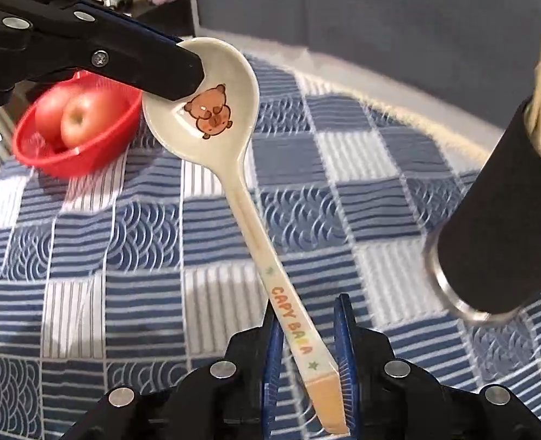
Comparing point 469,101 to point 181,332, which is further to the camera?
point 469,101

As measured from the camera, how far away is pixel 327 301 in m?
0.259

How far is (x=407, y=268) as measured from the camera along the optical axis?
10.75 inches

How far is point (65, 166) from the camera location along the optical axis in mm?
300

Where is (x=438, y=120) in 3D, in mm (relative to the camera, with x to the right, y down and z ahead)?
(223, -136, 395)

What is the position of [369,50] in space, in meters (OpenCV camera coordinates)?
(0.136, -0.243, 0.420)

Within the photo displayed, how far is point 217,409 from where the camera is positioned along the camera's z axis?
0.226 ft

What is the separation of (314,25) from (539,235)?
0.427 metres

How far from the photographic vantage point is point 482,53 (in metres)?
0.318

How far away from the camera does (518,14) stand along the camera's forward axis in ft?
0.819

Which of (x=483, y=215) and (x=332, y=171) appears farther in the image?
(x=332, y=171)

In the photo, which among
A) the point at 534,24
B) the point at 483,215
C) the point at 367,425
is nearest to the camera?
the point at 367,425

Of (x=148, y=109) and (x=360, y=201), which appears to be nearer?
(x=148, y=109)

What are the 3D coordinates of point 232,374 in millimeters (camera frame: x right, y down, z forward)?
(-10, 39, 78)

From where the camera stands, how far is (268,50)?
0.520 m

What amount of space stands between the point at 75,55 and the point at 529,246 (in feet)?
0.790

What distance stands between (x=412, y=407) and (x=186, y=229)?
0.866 ft

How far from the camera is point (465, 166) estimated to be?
34.4 centimetres

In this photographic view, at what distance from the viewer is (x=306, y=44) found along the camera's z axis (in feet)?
1.547

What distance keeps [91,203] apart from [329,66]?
0.388 m

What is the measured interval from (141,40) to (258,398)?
0.105 metres

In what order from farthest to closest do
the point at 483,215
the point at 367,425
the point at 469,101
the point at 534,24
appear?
1. the point at 469,101
2. the point at 534,24
3. the point at 483,215
4. the point at 367,425

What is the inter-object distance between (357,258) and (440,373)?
0.398 ft
